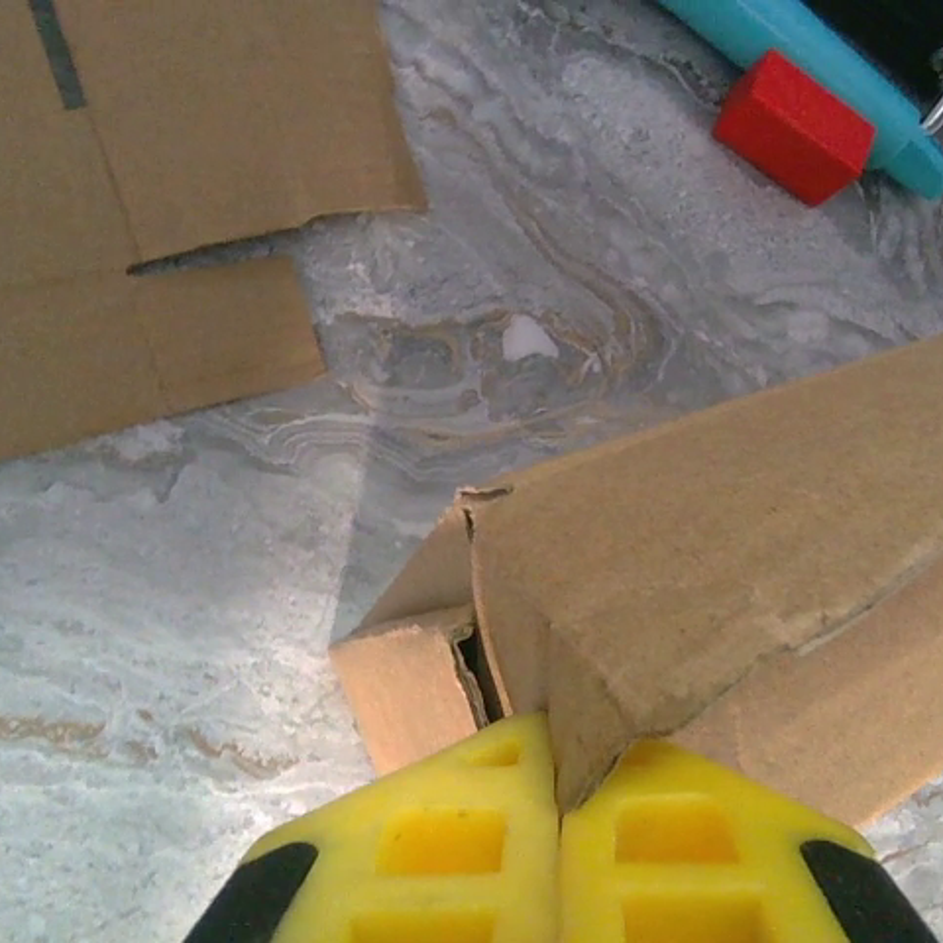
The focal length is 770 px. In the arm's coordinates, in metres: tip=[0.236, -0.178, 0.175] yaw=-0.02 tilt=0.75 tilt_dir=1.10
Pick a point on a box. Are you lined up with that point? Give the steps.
Box: pixel (828, 533)
Going straight down, the gripper lands at: (370, 692)
Offset right in the picture: about 0.032 m
Offset up in the picture: about 0.028 m
Picture right, in the arm's axes = (cos(yaw), sin(yaw)) = (cos(-0.02), sin(-0.02)) = (1.000, -0.020)
Picture up, in the arm's axes = (-sin(yaw), cos(yaw)) = (0.020, 1.000)
Move = offset right * picture right + offset up * picture up = 0.032 * (1.000, -0.020) + 0.028 * (0.020, 1.000) = (0.033, 0.027) m
Target = tip + move = (0.236, -0.178) + (0.033, 0.027) = (0.269, -0.151) m
Length of the move = sqrt(0.033^2 + 0.027^2) = 0.043 m
Lined up (within 0.02 m)? 0.043 >= 0.02, so no
